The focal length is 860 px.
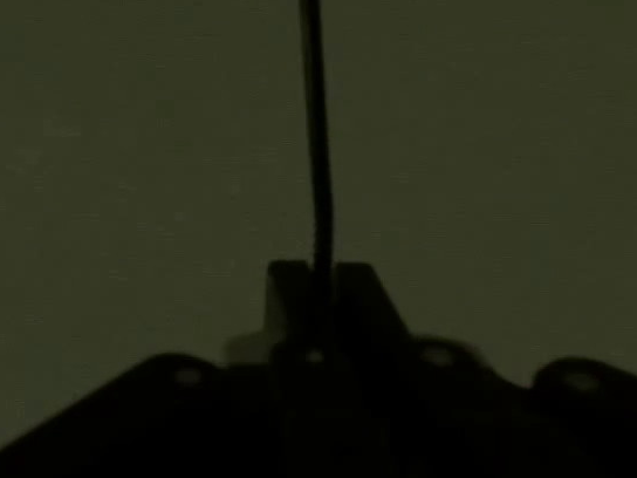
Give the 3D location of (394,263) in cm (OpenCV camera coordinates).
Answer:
(2.2, 0.7, 26.5)

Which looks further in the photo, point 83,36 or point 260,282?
point 260,282

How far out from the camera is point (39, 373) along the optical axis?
0.796 ft

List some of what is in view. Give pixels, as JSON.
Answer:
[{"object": "cable", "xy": [312, 34]}]

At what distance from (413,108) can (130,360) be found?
0.11 metres

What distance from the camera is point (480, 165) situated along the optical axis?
0.850ft

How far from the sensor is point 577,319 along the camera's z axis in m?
0.30

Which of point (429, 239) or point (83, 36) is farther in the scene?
point (429, 239)

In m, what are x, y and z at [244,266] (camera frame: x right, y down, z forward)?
(-0.022, 0.008, 0.249)

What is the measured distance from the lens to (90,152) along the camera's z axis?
221 mm

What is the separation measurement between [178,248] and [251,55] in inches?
2.27

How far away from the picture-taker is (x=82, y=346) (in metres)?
0.24

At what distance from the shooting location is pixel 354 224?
0.837 feet

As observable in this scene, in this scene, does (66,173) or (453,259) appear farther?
(453,259)

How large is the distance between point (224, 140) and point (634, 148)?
0.409 ft

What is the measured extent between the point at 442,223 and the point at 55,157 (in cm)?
11.6

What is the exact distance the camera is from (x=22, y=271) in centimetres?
22.8

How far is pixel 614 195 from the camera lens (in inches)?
10.95
